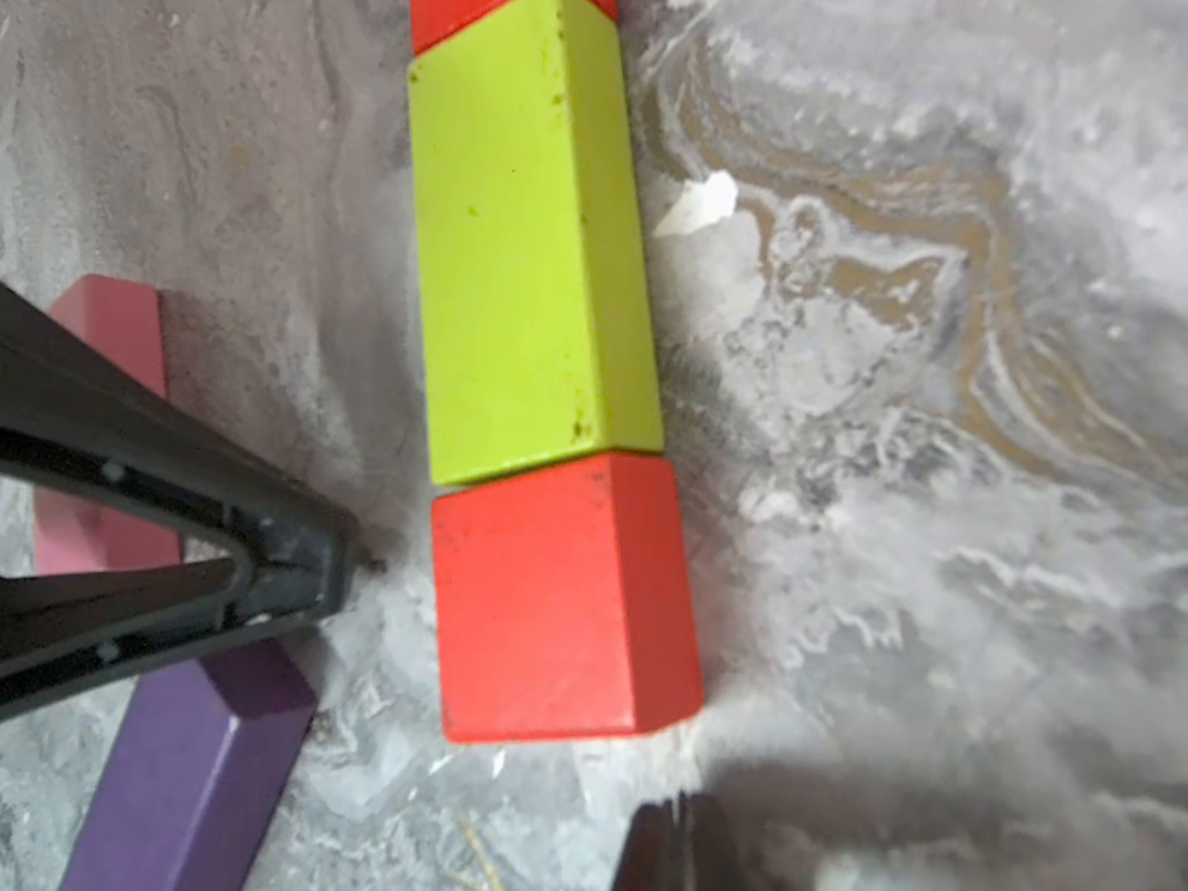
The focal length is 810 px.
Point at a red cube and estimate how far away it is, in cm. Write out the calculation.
Pixel: (555, 546)
Endpoints: (437, 606), (688, 589)
Span in pixels = √((688 - 437)² + (606 - 589)²) = 252 px
True span ≈ 3.2 cm
Distance from the camera = focal length × true span / span in pixels = 810 × 3.2 / 252 = 10.3 cm
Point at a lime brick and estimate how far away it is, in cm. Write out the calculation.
Pixel: (540, 347)
Endpoints: (498, 7), (548, 463)
Span in pixels = √((548 - 498)² + (463 - 7)²) = 459 px
True span ≈ 5.9 cm
Distance from the camera = focal length × true span / span in pixels = 810 × 5.9 / 459 = 10.4 cm
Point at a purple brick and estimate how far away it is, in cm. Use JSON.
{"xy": [219, 716], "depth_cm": 12.7}
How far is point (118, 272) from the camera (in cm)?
19.2
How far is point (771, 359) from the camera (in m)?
0.101
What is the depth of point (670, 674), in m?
0.093
